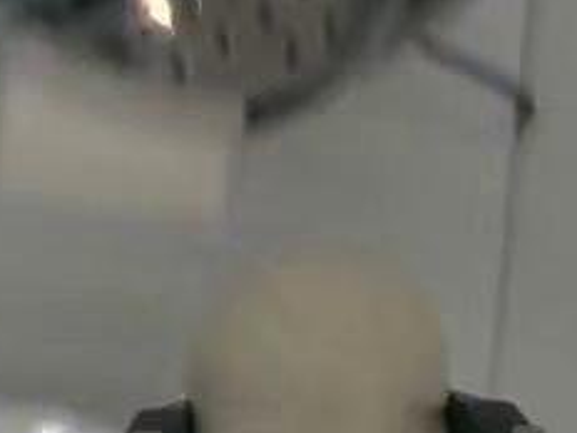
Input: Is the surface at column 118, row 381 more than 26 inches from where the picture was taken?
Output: No.
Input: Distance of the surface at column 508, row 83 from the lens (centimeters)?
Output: I'd estimate 59.9 centimeters.
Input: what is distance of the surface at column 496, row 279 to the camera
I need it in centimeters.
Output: 58.0 centimeters from the camera.
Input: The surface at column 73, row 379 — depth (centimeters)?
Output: I'd say 45.7 centimeters.
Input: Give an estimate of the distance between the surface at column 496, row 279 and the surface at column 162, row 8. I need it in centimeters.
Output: ~33.3 centimeters
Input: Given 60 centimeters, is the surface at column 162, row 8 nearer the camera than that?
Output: Yes.
